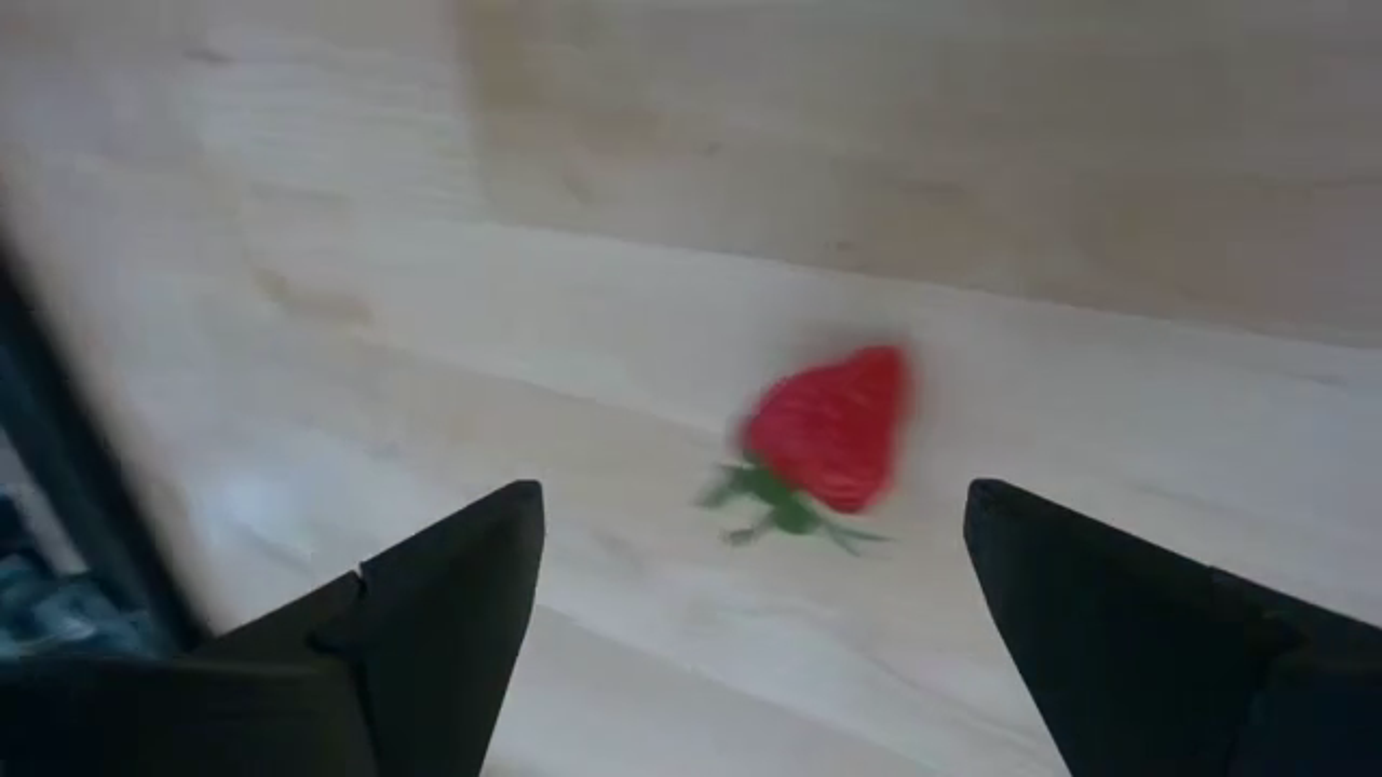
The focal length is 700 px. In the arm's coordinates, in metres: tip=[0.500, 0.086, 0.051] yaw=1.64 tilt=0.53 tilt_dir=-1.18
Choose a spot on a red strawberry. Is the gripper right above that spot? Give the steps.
Red strawberry: pixel (823, 428)
Where the gripper would land: (835, 419)
Offset right in the image ≈ -0.001 m
Offset up in the image ≈ -0.002 m
Image right, in the arm's axes = (cos(yaw), sin(yaw)) = (cos(1.64), sin(1.64)) = (-0.069, 0.998)
Image up, in the arm's axes = (-sin(yaw), cos(yaw)) = (-0.998, -0.069)
Move = offset right × image right + offset up × image up = -0.001 × (-0.069, 0.998) + (-0.002) × (-0.998, -0.069) = (0.002, -0.001) m
New position = tip + move = (0.500, 0.086) + (0.002, -0.001) = (0.502, 0.085) m
Length of the move = √(0.002² + (-0.001)²) = 0.002 m
Lined up (within 0.02 m)? 0.002 < 0.02, so yes
